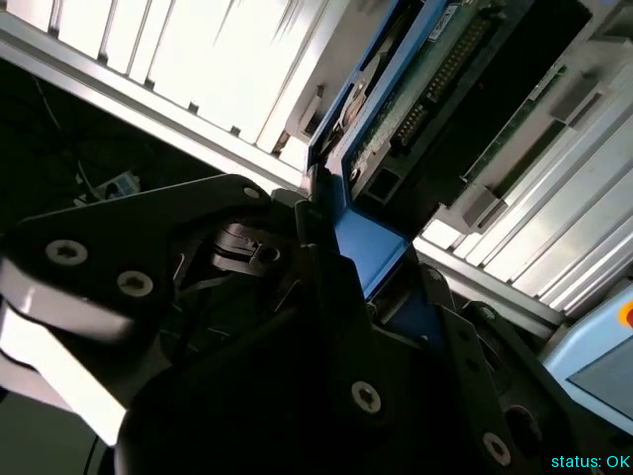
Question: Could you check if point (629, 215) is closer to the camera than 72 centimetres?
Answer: yes

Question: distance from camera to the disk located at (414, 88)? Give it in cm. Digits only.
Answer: 12.3

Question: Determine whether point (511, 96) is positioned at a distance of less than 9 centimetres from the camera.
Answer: no

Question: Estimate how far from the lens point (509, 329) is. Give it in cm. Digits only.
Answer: 11.9

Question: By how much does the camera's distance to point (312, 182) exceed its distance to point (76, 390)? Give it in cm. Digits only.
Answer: 8.5

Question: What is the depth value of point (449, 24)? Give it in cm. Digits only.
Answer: 11.9

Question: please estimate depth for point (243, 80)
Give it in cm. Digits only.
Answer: 31.9

